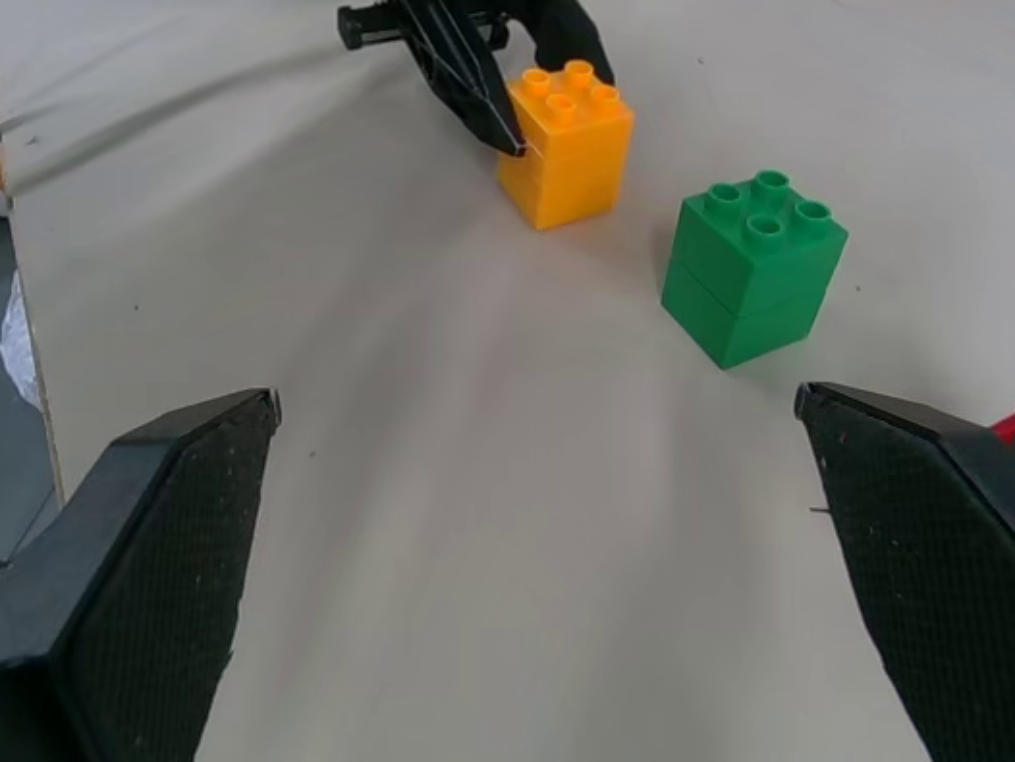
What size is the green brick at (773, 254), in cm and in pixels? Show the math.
Real size ≈ 4.3 cm
Opposite edges: (705, 194), (820, 296)
Apparent size = √((820 − 705)² + (296 − 194)²) = 154 px
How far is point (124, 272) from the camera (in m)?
0.241
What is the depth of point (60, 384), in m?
0.207
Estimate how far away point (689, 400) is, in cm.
20.4
